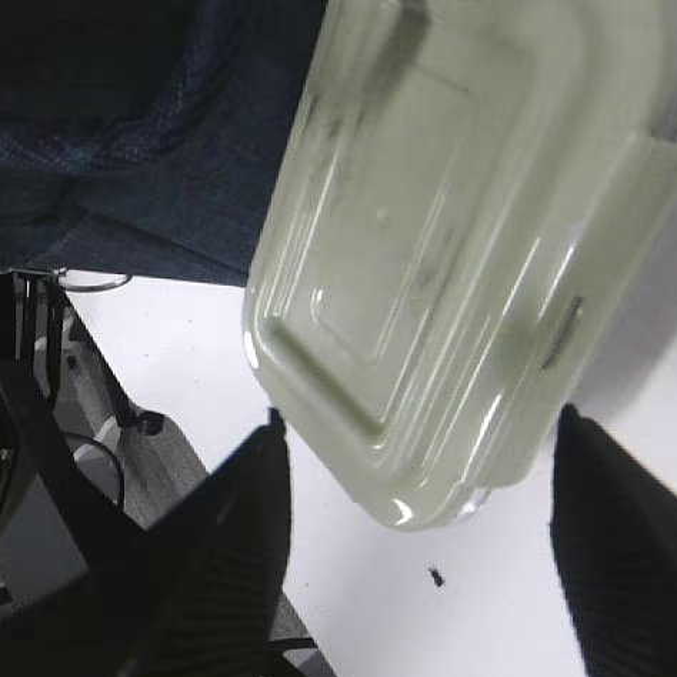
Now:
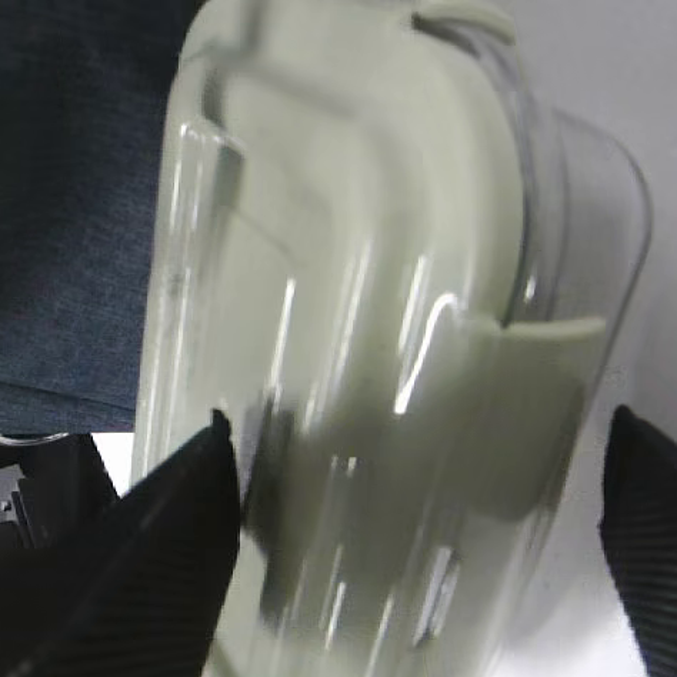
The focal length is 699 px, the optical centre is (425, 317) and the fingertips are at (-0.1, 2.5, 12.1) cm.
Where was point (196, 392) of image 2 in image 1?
[343, 215]
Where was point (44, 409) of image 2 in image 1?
[134, 248]
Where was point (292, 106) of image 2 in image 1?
out of view
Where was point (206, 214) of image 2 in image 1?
[374, 69]
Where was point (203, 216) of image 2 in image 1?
[371, 70]
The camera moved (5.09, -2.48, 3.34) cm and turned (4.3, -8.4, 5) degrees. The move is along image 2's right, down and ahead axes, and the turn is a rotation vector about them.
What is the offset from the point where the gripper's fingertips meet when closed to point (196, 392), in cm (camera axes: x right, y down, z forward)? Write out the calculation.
Match in image 1: (343, 215)
Lens distortion: small
Without the rotation = (343, 215) rotated by (-4.3, 8.4, -5) degrees = (440, 272)
Parallax in x = 440 - 196 = 244 px
Pixels from centre = 440 - 425 = 15 px
Depth = (focal length · move right - pixels from centre · move ahead) / parallax = (699 · 5.09 - 15 · 3.34) / 244 = (3557.91 - 50.1) / 244 = 3507.81 / 244 = 14.4 cm
Right of the camera = (x - centre x) · depth / focal length = (196 - 425) · 14.4 / 699 = -4.7 cm
Down from the camera = (y - centre y) · depth / focal length = (392 - 317) · 14.4 / 699 = 1.5 cm
From the fingertips = (right, down, depth) - fingertips = (-4.7, 1.5, 14.4) - (-0.1, 2.5, 12.1) = (-4.6, -1.0, 2.3) cm
Is that point where the fingertips would close? no
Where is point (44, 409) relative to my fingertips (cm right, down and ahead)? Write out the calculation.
Match in image 1: (134, 248)
Lens distortion: small
Without the rotation = (134, 248) rotated by (-4.3, 8.4, -5) degrees = (246, 323)
Parallax in x = 246 - 44 = 202 px
Pixels from centre = 246 - 425 = -179 px
Depth = (focal length · move right - pixels from centre · move ahead) / parallax = (699 · 5.09 - (-179) · 3.34) / 202 = (3557.91 - (-597.86)) / 202 = 4155.77 / 202 = 20.6 cm
Right of the camera = (x - centre x) · depth / focal length = (44 - 425) · 20.6 / 699 = -11.2 cm
Down from the camera = (y - centre y) · depth / focal length = (409 - 317) · 20.6 / 699 = 2.7 cm
From the fingertips = (right, down, depth) - fingertips = (-11.2, 2.7, 20.6) - (-0.1, 2.5, 12.1) = (-11.1, 0.2, 8.5) cm
Is that point where the fingertips would close? no
